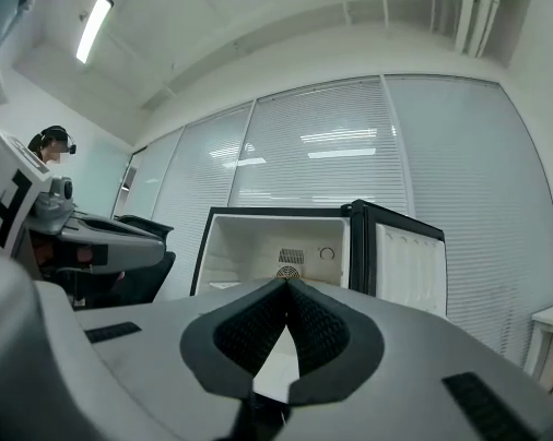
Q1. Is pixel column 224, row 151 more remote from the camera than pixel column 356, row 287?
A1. Yes.

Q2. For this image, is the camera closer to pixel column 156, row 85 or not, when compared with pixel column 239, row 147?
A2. No.

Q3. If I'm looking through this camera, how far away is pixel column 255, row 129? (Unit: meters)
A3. ~1.21 m.

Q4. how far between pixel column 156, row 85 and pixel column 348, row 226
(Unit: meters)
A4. ~3.87 m.

